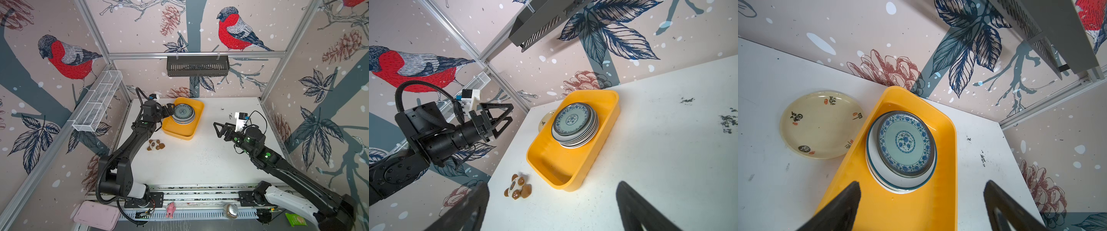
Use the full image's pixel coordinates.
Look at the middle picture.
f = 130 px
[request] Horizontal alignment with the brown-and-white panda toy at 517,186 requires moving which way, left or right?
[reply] Left
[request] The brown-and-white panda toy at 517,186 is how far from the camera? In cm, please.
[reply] Approximately 47.4 cm
